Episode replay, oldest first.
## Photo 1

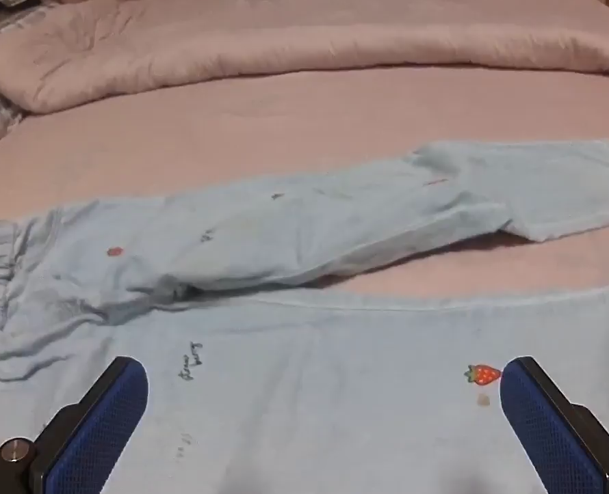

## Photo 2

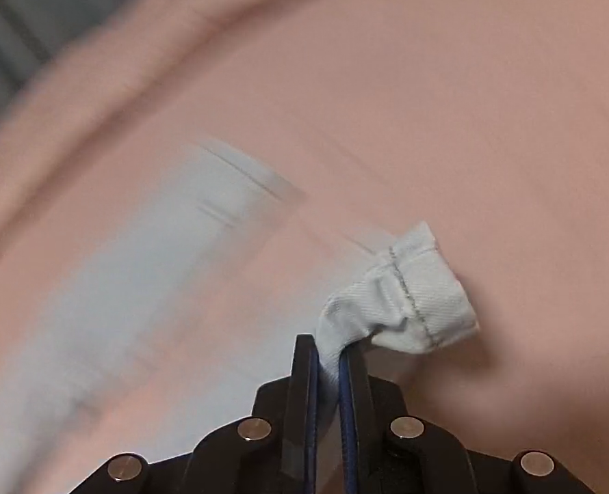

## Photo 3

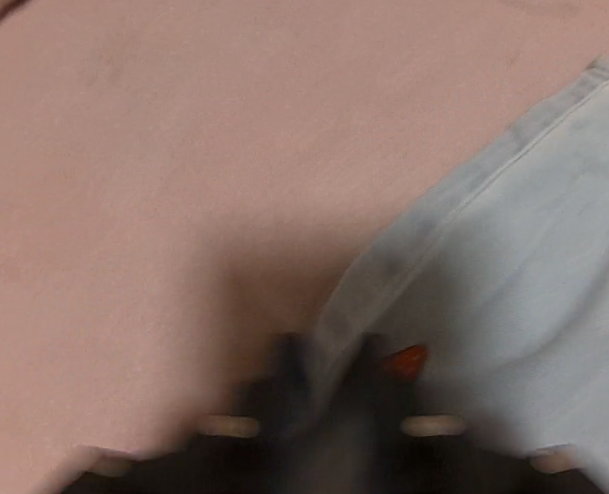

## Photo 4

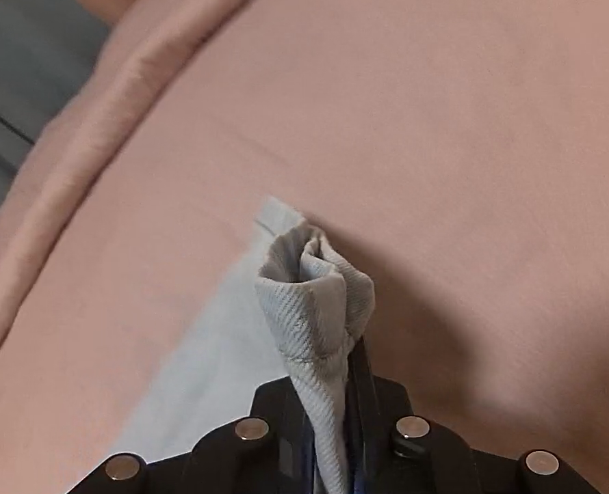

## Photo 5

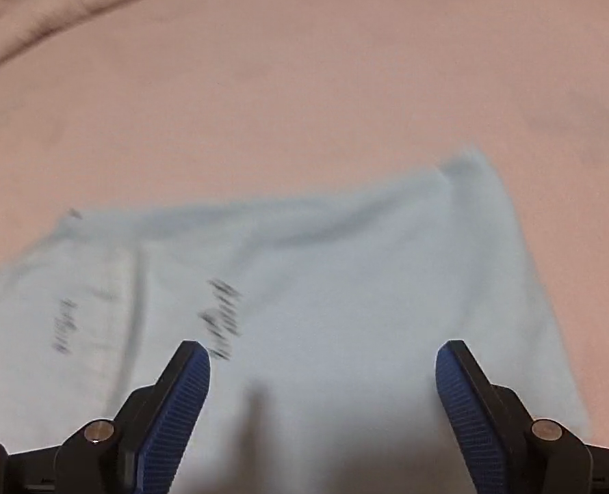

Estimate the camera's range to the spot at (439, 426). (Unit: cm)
About 13.6 cm.
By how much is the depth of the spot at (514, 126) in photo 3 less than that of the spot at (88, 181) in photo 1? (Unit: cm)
37.1 cm.
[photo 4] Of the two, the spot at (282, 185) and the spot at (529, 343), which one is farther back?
The spot at (282, 185).
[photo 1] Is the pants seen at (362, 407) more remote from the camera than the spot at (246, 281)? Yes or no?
No.
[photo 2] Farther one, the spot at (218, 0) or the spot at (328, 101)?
The spot at (218, 0).
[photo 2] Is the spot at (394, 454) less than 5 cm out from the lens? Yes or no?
No.
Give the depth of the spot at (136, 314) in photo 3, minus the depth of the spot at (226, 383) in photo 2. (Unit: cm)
-9.3 cm.
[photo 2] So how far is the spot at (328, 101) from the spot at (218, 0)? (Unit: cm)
About 37.9 cm.
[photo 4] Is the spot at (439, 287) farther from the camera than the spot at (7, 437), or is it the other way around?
The spot at (7, 437).
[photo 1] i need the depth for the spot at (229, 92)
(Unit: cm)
About 65.7 cm.
